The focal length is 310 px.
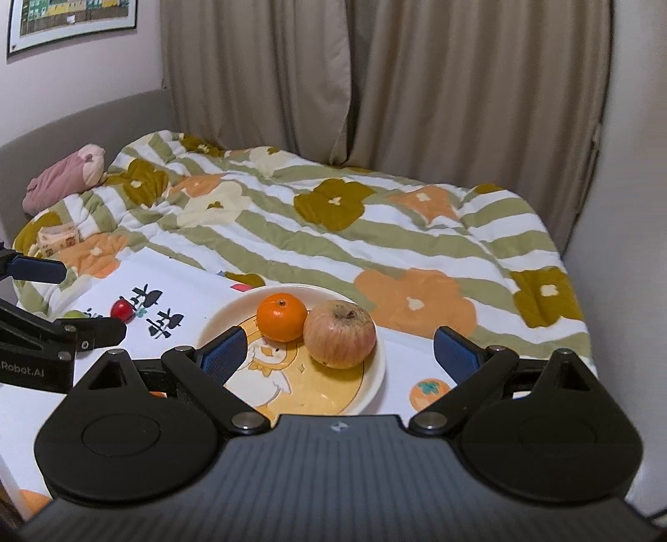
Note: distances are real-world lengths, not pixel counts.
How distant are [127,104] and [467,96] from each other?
5.103 ft

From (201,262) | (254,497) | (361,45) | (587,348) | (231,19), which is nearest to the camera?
(254,497)

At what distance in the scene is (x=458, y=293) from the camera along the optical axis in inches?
26.46

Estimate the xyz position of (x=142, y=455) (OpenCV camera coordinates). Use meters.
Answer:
(-0.035, 0.036, 0.039)

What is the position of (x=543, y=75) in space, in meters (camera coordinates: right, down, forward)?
(0.796, -0.699, 0.850)

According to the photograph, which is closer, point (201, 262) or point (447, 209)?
point (201, 262)

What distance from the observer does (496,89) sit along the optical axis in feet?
3.175

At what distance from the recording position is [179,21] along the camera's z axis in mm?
1154

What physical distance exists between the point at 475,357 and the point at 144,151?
1479mm

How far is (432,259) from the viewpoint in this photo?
76.4 centimetres

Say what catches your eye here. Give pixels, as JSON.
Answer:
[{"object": "green fruit", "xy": [75, 314]}]

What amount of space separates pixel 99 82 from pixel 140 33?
382 millimetres

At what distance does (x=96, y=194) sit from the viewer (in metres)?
0.878

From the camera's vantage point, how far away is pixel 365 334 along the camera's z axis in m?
0.289

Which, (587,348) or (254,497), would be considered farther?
(587,348)

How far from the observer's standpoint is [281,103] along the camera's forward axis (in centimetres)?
128.8

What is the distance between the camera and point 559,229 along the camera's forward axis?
1.098m

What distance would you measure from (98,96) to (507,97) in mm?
1848
